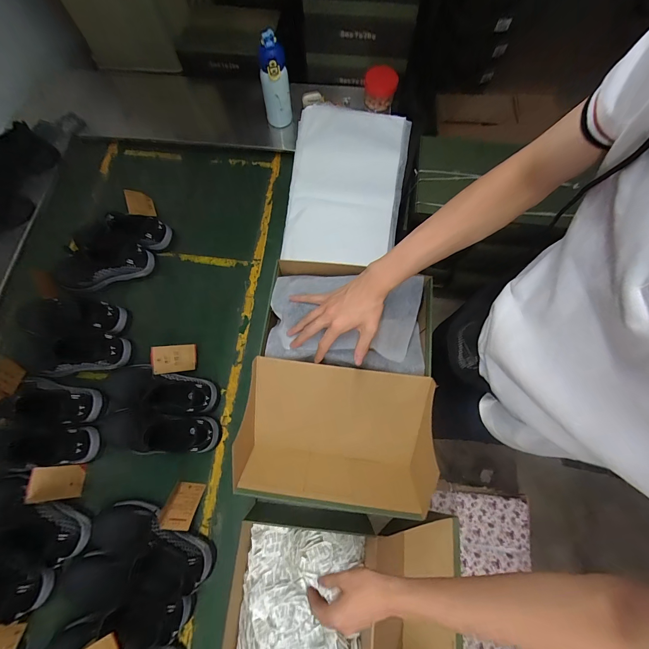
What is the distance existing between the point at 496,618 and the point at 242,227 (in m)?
1.120

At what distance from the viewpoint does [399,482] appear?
0.513 meters

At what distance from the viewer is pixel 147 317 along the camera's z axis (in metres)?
0.877

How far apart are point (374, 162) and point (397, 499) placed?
915mm

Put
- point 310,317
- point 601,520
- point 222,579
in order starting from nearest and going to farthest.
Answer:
point 310,317
point 222,579
point 601,520

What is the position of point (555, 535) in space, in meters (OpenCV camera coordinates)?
(0.962, 0.881, 1.264)

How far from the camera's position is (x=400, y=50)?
95.4 cm

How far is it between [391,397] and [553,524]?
1313 mm

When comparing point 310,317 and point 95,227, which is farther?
point 95,227

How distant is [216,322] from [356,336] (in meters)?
0.566

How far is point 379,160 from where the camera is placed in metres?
0.949

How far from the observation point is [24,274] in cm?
78.7

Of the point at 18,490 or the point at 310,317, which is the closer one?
the point at 310,317

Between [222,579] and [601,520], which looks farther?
[601,520]

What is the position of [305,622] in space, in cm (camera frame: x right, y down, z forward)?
(-3.8, 59.7, 60.6)

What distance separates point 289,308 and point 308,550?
51.9cm

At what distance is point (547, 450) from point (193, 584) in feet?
2.362

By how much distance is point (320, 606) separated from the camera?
0.466 metres

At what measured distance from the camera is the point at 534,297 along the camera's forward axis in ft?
1.387

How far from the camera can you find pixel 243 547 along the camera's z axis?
62.8cm

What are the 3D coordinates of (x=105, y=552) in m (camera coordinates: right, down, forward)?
(-0.492, 0.512, 0.680)

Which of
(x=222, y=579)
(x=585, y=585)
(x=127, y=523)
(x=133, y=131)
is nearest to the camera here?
(x=585, y=585)

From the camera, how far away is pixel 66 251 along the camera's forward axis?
31.07 inches
